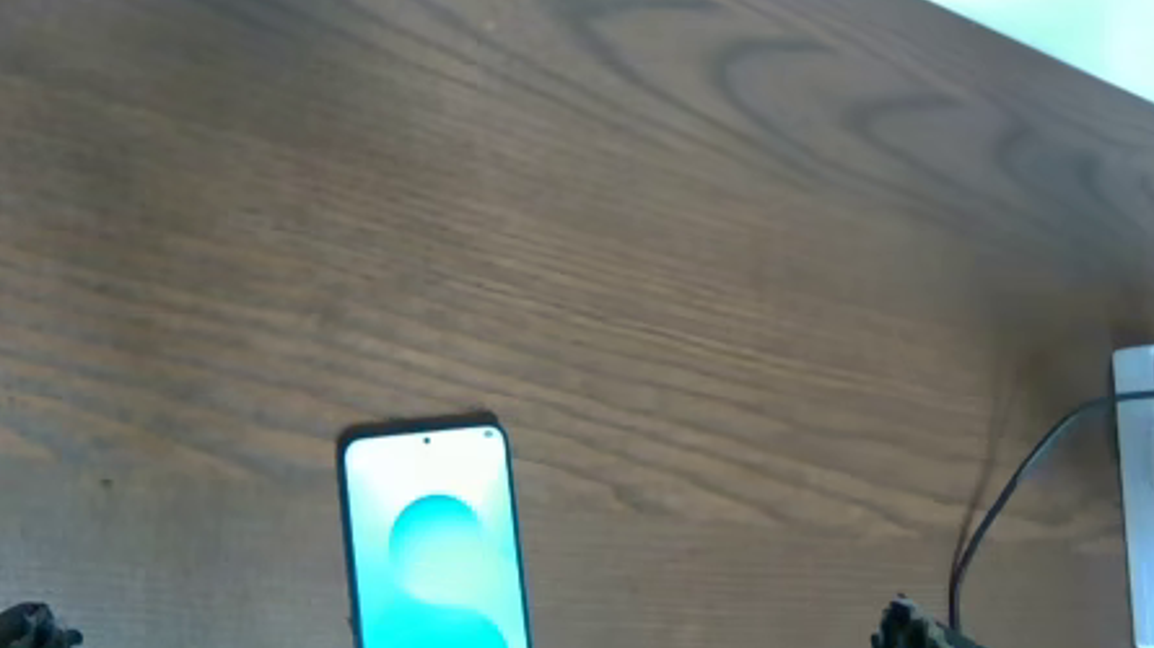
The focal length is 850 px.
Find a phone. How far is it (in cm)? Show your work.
Pixel: (434, 550)
Edge pixels: (357, 629), (524, 611)
Apparent span = √((524 − 357)² + (629 − 611)²) = 168 px
Real span ≈ 7.3 cm
Distance = focal length × real span / apparent span = 850 × 7.3 / 168 = 36.9 cm
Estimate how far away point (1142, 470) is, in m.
0.553
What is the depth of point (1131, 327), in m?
0.597
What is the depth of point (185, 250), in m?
0.334
